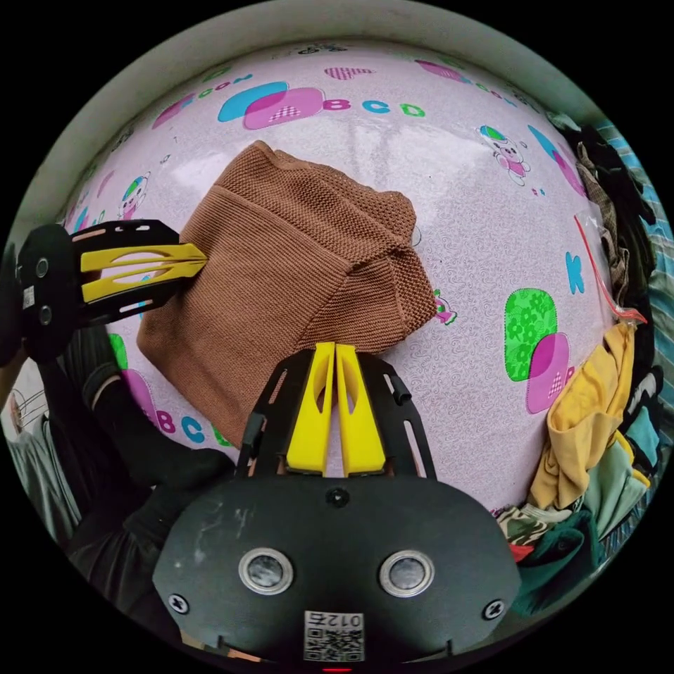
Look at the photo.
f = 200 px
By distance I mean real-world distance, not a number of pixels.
The point at x=251, y=305 is how far from the point at x=234, y=341?
0.035 meters
How far away from the viewer does the point at x=306, y=205 sit?
0.160 meters
camera to the point at x=459, y=304 distance pls
0.183 meters
I'm trying to figure out if the point at x=226, y=465 or the point at x=251, y=305 is closer to the camera. Which?
the point at x=251, y=305
distance from camera to the point at x=234, y=341?
0.158 meters
does the point at x=452, y=238 exceed 0.4 meters in distance from the camera
no
The point at x=178, y=374 is less than 0.09 meters from camera, true?
no
